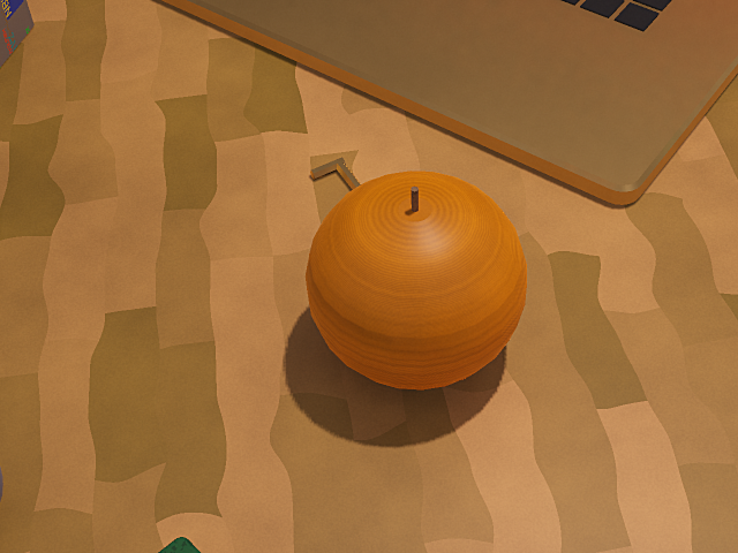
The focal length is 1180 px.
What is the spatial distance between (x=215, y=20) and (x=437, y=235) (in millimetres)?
249

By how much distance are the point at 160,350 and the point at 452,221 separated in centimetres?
13.7

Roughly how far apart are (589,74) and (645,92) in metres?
0.03

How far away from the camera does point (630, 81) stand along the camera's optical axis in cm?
54.5

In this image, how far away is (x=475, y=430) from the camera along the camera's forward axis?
0.44 meters

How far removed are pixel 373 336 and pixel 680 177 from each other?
18.9 centimetres

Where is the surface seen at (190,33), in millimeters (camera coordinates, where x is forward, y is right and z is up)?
(601, -91, 124)

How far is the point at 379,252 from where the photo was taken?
1.324 ft

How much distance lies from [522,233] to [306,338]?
105 millimetres

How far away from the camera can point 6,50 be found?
590 mm

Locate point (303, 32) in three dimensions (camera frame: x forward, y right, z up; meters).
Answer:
(0.579, -0.032, 0.120)

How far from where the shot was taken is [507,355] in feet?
1.51

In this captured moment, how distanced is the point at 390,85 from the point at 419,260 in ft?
0.57

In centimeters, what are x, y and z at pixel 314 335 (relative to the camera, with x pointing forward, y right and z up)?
(47.2, -2.2, -2.4)

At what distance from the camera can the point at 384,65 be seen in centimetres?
56.0

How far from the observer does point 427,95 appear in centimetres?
54.5

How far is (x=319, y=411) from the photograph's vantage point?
0.45 metres

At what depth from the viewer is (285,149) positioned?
543 mm
